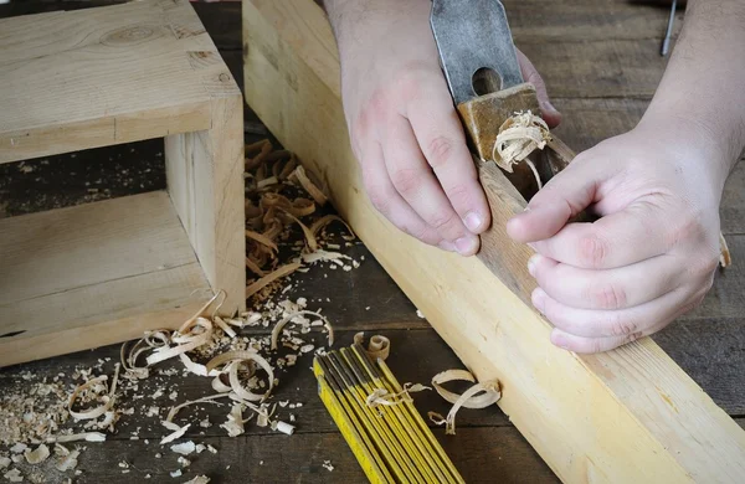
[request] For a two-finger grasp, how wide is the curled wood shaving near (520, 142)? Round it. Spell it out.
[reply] Three centimetres.
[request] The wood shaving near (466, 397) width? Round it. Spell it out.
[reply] Three centimetres.
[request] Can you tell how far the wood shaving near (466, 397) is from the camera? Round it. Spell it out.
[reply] Seventy-eight centimetres.
